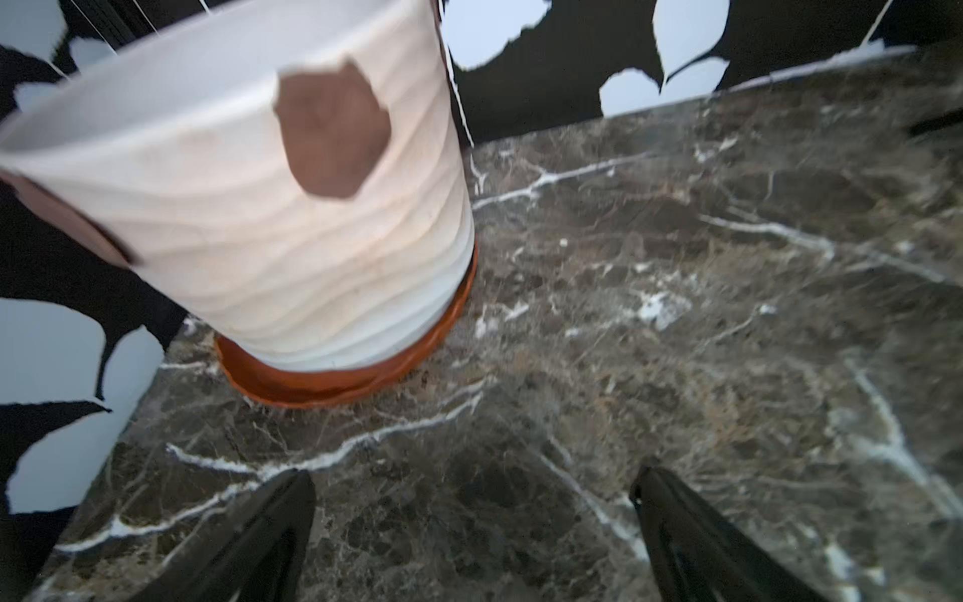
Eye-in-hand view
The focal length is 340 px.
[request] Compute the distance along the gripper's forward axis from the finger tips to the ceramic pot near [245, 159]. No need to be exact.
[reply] Approximately 6 cm.
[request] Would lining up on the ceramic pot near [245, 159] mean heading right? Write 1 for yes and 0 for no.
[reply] 0
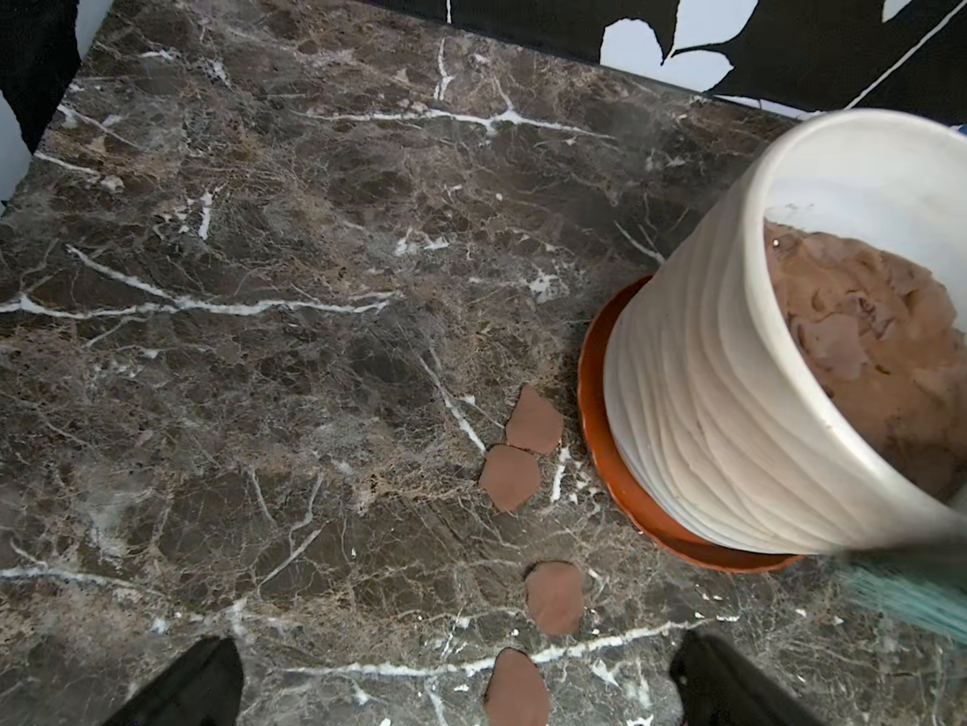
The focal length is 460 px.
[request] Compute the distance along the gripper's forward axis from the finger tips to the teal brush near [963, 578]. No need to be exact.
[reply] Approximately 6 cm.
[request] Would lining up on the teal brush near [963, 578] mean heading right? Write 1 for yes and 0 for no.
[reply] 1
